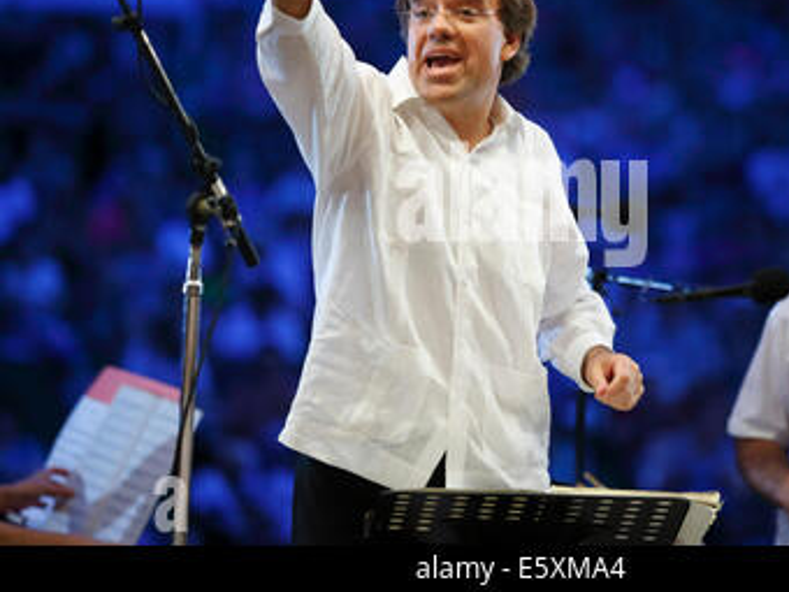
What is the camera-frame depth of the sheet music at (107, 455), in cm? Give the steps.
Edge pixels: (151, 378), (74, 534)
True span across the line of sight ≈ 26.3 cm
Span in pixels = √((151 − 74)² + (534 − 378)²) = 174 px
Focal length ≈ 5150 px
Depth = focal length × true span ÷ span in pixels = 5150 × 26.3 ÷ 174 = 778.4 cm
